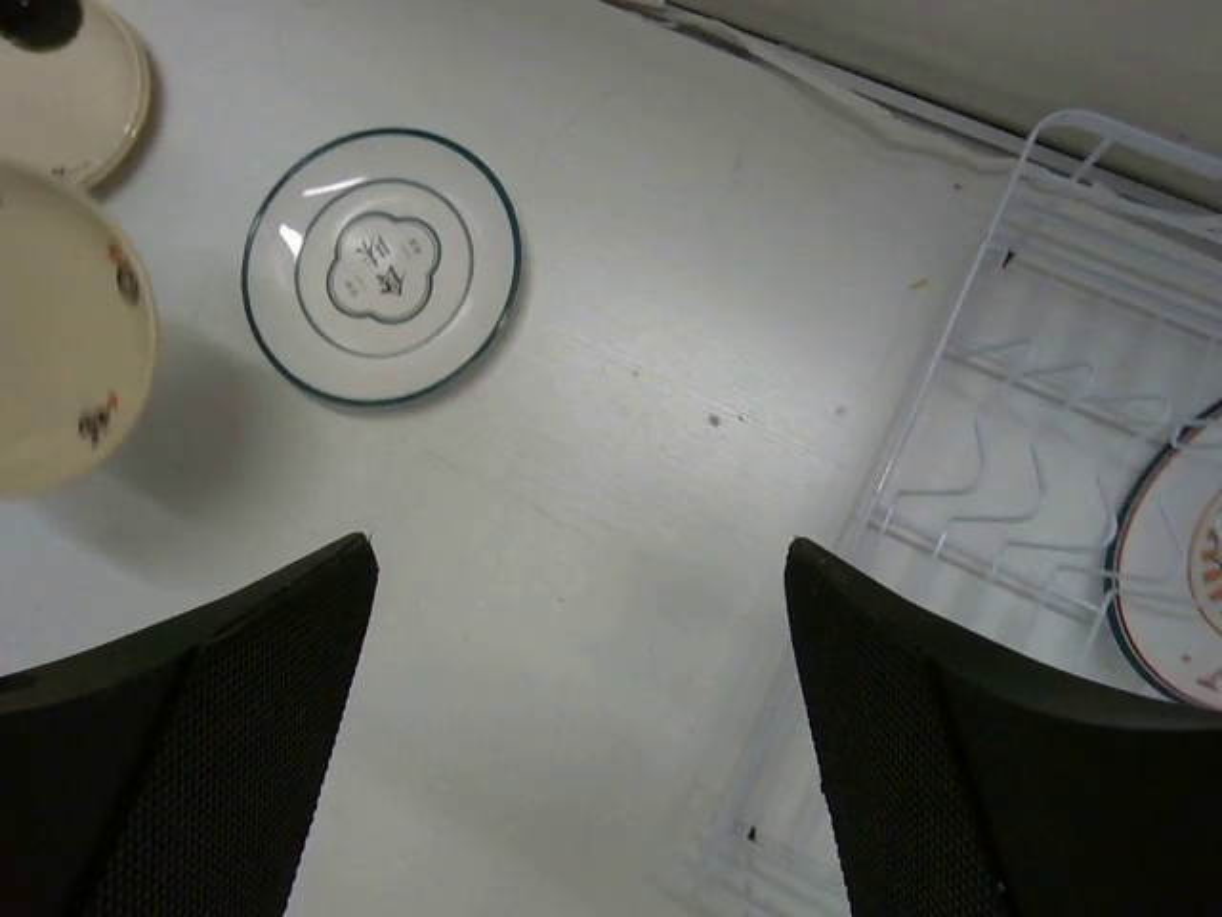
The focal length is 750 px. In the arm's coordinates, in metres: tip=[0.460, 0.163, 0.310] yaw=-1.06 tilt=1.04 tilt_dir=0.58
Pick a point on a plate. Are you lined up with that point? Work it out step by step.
Plate: at (384, 249)
Spot straight below the gripper: (658, 574)
Gap right in the picture ≈ -0.174 m
Gap up in the picture ≈ 0.204 m
Picture right, in the arm's axes = (cos(yaw), sin(yaw)) = (cos(-1.06), sin(-1.06)) = (0.489, -0.872)
Picture up, in the arm's axes = (-sin(yaw), cos(yaw)) = (0.872, 0.489)
Move = gap right × picture right + gap up × picture up = -0.174 × (0.489, -0.872) + 0.204 × (0.872, 0.489) = (0.093, 0.251) m
New position = tip + move = (0.460, 0.163) + (0.093, 0.251) = (0.553, 0.414) m
Distance to move = √(0.093² + 0.251²) = 0.268 m
Lined up (within 0.02 m)? 0.268 ≥ 0.02, so no
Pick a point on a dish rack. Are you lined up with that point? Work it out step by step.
Dish rack: at (1075, 362)
Spot straight below the gripper: (658, 574)
Gap right in the picture ≈ 0.242 m
Gap up in the picture ≈ 0.123 m
Picture right, in the arm's axes = (cos(yaw), sin(yaw)) = (cos(-1.06), sin(-1.06)) = (0.489, -0.872)
Picture up, in the arm's axes = (-sin(yaw), cos(yaw)) = (0.872, 0.489)
Move = gap right × picture right + gap up × picture up = 0.242 × (0.489, -0.872) + 0.123 × (0.872, 0.489) = (0.226, -0.151) m
New position = tip + move = (0.460, 0.163) + (0.226, -0.151) = (0.686, 0.012) m
Distance to move = √(0.226² + (-0.151)²) = 0.272 m
Lined up (within 0.02 m)? 0.272 ≥ 0.02, so no
